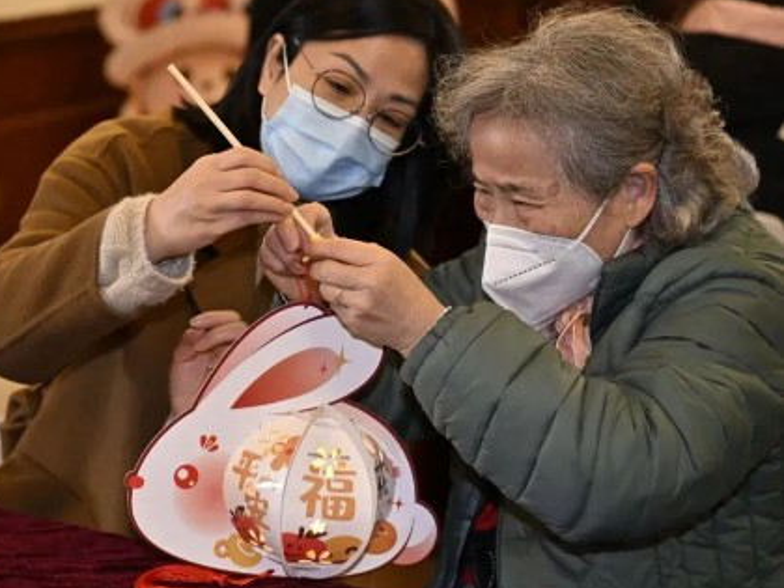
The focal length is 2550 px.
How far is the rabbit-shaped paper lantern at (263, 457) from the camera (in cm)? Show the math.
Edge pixels: (130, 517), (434, 517)
Actual span ≈ 24.1 cm
Apparent span = 434 − 130 = 304 px
Depth = focal length × actual span / apparent span = 2550 × 24.1 / 304 = 202.2 cm
